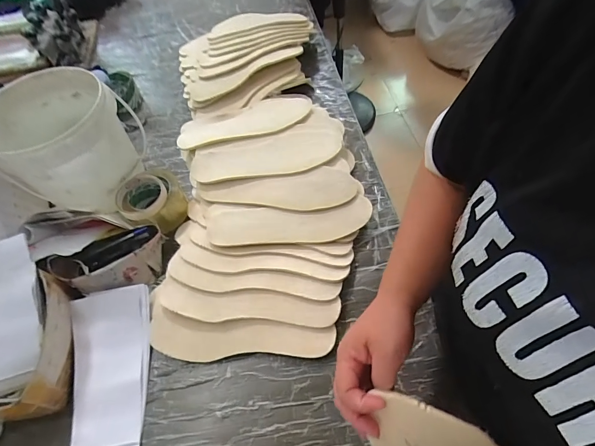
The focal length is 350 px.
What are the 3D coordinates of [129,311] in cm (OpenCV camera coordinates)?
(-25.9, 13.7, 53.8)

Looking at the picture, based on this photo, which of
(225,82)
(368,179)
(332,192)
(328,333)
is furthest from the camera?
(225,82)

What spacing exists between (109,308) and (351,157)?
19.57 inches

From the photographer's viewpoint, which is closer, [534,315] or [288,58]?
[534,315]

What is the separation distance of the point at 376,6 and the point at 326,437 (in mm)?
2785

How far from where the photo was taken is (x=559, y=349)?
9.07 inches

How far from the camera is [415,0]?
2196mm

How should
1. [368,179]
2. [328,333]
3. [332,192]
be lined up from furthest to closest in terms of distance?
[368,179], [332,192], [328,333]

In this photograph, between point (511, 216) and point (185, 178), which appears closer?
point (511, 216)

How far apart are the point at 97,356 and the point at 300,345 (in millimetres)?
300

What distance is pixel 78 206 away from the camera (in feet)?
1.974

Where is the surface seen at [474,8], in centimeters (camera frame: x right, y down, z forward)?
(82.6, -100.0, 166.5)

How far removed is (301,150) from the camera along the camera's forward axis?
0.640 m

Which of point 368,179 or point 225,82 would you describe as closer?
point 368,179

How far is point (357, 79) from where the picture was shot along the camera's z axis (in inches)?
78.65

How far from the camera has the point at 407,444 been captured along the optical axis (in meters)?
0.342

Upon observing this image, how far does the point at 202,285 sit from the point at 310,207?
214 mm

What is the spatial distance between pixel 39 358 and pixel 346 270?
432 mm

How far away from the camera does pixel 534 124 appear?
9.51 inches

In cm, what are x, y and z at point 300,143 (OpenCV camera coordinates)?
(0.6, -14.7, 65.4)

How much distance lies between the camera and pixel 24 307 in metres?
0.473

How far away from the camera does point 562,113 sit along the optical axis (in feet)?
0.733

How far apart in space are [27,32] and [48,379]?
0.813 meters
